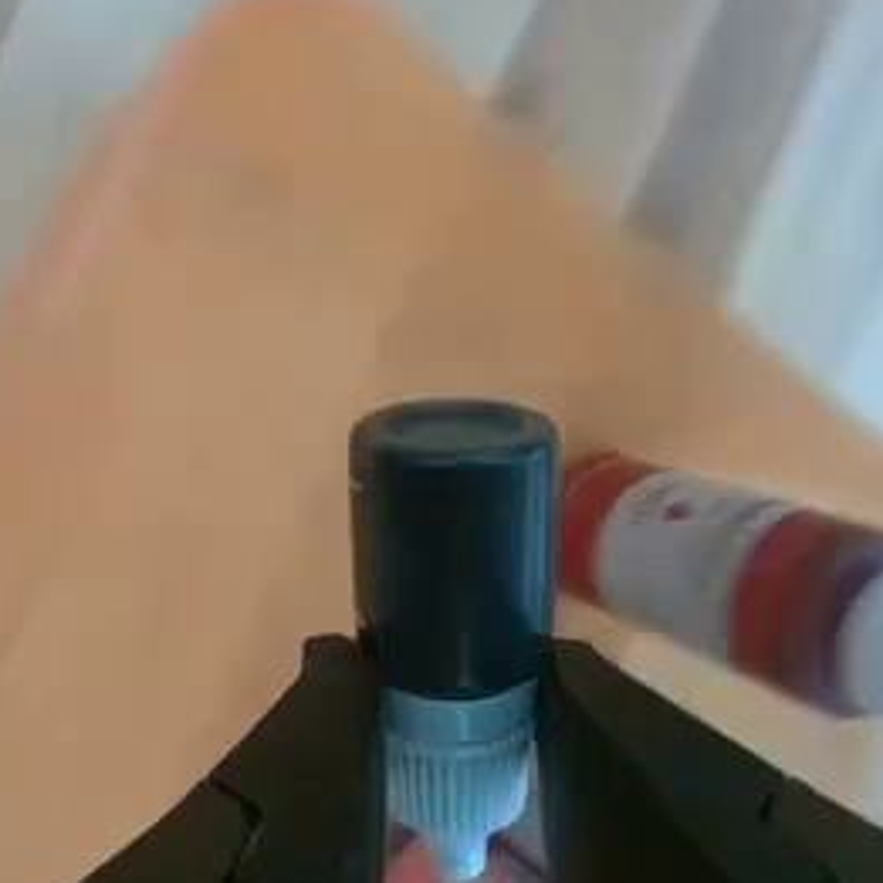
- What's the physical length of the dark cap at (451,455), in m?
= 0.027
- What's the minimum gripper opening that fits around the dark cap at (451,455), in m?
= 0.017
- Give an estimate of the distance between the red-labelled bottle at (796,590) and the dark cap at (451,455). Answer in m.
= 0.122
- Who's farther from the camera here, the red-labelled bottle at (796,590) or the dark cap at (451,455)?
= red-labelled bottle
